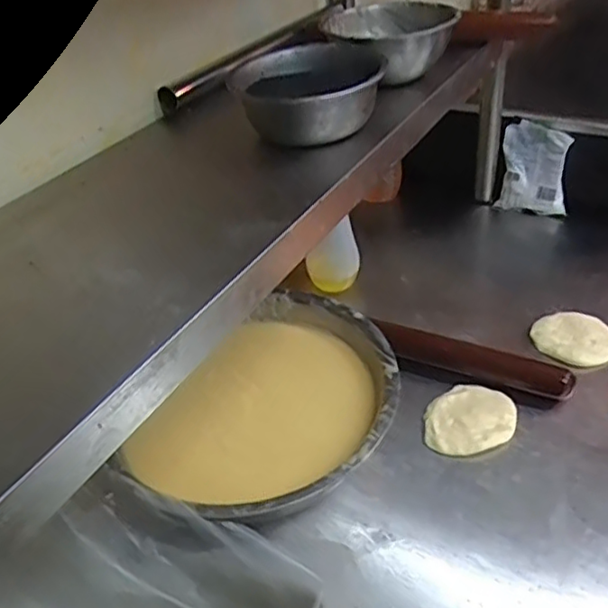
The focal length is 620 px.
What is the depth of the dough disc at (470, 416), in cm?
70.5
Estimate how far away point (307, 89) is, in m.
0.657
